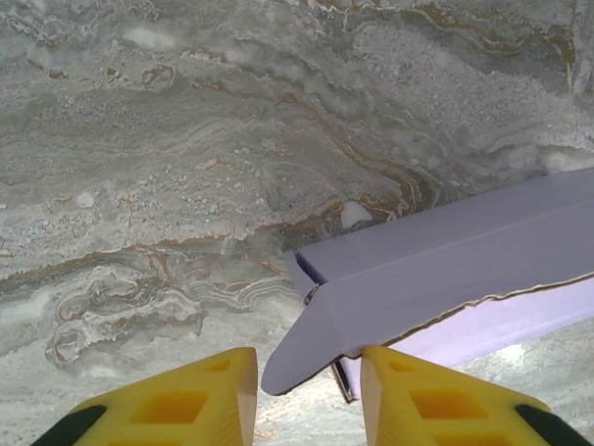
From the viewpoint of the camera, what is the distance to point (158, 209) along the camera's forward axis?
25.7 cm

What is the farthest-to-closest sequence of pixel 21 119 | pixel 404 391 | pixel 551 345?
pixel 551 345
pixel 21 119
pixel 404 391

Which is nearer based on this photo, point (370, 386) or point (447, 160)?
point (370, 386)

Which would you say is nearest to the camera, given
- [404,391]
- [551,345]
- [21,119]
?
[404,391]

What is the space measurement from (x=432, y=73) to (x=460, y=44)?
29 millimetres

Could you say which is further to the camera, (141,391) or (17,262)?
(17,262)

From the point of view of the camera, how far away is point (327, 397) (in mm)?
272

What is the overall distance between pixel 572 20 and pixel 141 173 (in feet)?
1.078

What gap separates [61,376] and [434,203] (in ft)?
0.924

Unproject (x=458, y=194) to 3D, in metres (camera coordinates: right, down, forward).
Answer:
(0.116, -0.021, 0.276)

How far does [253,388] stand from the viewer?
0.293ft

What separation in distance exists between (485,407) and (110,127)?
26.2 cm

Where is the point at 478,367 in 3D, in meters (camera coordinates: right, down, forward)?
(0.135, 0.107, 0.280)

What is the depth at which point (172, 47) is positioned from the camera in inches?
10.01

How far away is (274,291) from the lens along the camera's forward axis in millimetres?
266

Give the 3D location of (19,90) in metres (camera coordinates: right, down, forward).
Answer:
(-0.179, -0.085, 0.247)

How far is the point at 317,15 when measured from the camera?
26.2cm

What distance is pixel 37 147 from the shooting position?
0.817 ft

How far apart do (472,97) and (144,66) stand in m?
0.228

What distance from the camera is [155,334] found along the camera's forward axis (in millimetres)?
260

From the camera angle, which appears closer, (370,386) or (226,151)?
(370,386)

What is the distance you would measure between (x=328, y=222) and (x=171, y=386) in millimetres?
205

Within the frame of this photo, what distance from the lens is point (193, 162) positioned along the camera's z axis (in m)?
0.258
